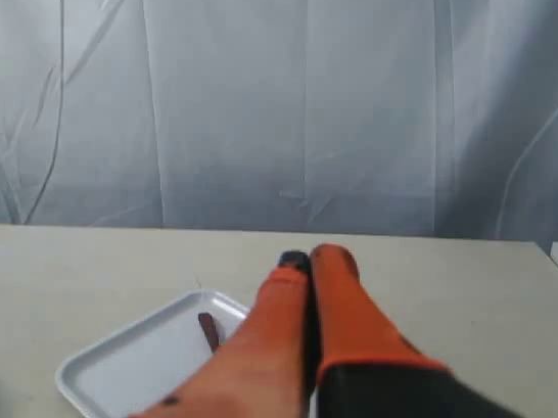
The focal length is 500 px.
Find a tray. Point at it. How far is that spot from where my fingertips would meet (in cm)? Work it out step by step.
Where the fingertips would meet: pixel (312, 293), depth ≈ 12.0 cm
Tray: pixel (135, 364), depth ≈ 49.5 cm
Forward = object depth - fingertip depth = 49.5 - 12.0 = 37.5 cm
Right of the fingertips ≈ -16.8 cm
Down from the fingertips ≈ 17.3 cm
Total distance = sqrt(forward^2 + right^2 + down^2) = sqrt(37.5^2 + (-16.8)^2 + 17.3^2) = 44.6 cm
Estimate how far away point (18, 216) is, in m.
0.91
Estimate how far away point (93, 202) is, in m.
0.90
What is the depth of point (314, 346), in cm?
10.7
